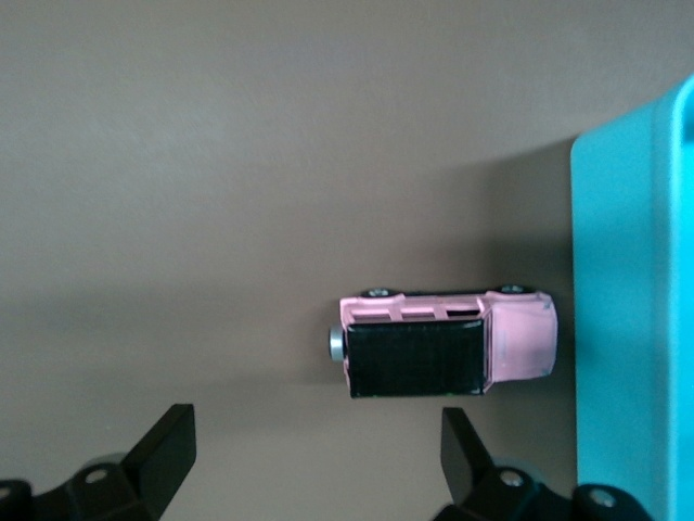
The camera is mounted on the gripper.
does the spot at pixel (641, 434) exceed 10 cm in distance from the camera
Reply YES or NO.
YES
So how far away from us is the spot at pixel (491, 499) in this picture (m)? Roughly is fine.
0.10 m
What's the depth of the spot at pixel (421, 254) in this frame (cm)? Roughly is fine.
20 cm
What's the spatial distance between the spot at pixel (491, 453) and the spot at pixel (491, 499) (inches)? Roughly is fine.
5 in
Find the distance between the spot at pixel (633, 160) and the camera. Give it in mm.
133 mm
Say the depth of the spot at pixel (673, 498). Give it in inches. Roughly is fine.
5 in
